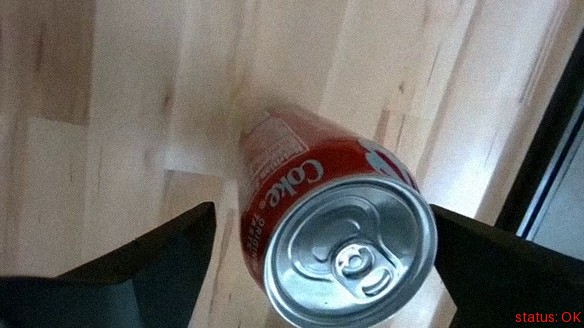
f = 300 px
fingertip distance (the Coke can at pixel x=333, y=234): 1.0 inches
